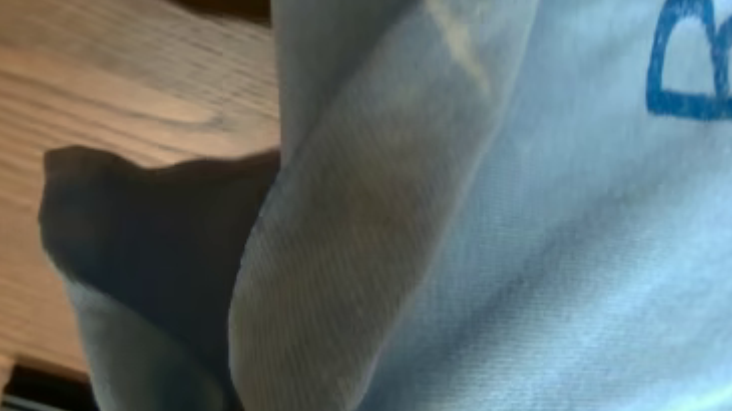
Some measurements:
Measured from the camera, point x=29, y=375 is 14 inches away.
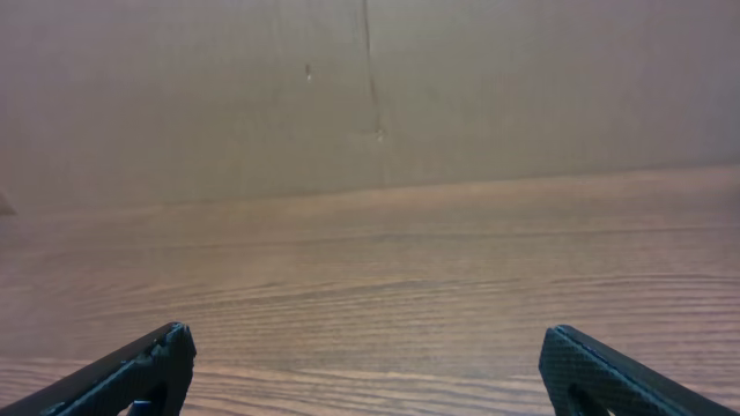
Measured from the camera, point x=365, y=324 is 14 inches away.
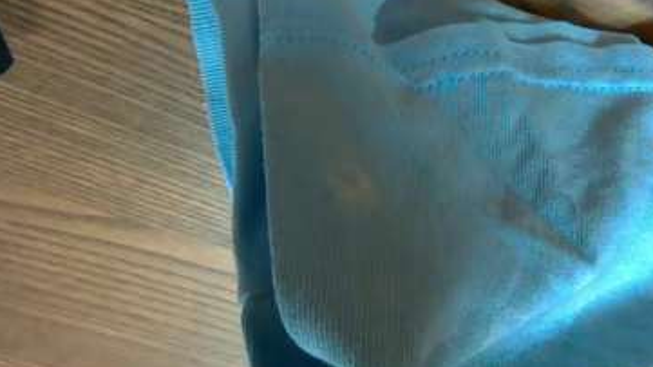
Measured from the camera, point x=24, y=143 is 10 inches away.
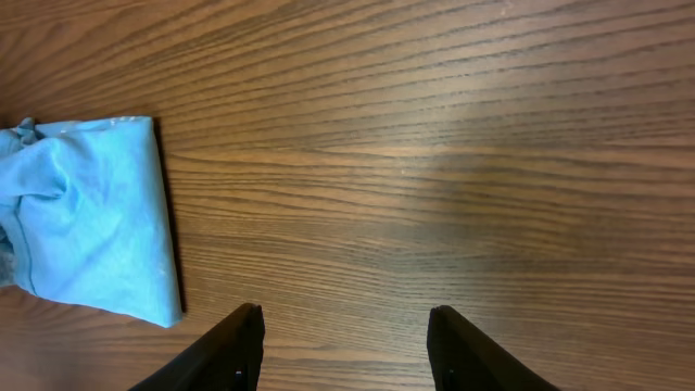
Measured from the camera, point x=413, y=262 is 10 inches away.
